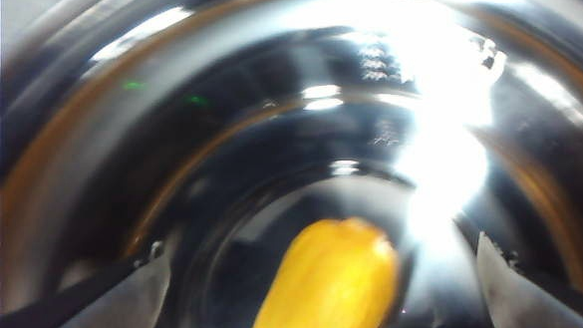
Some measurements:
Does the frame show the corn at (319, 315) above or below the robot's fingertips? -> Below
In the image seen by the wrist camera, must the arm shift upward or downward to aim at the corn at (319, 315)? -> Down
